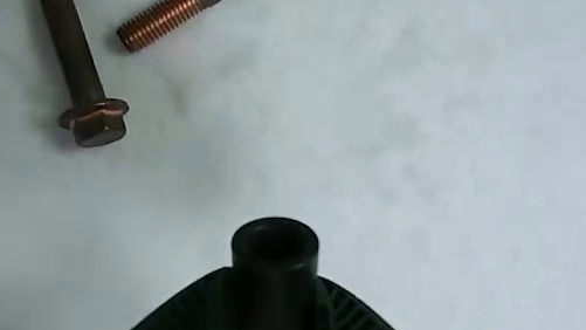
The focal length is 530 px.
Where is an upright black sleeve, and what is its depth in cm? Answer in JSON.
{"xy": [275, 268], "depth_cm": 11.3}
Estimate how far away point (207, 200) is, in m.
0.18
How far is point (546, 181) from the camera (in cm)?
19.9
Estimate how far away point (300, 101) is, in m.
0.18
